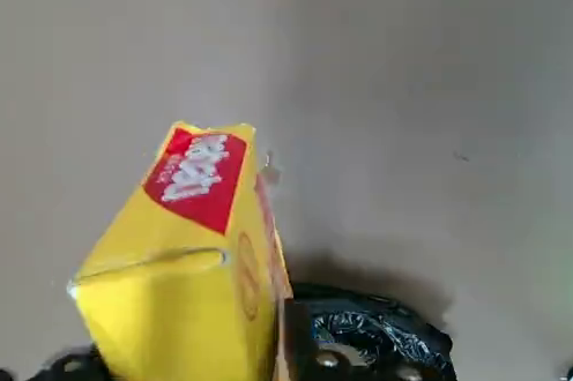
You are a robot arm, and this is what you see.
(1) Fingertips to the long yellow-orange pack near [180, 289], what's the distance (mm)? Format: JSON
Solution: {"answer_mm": 62}
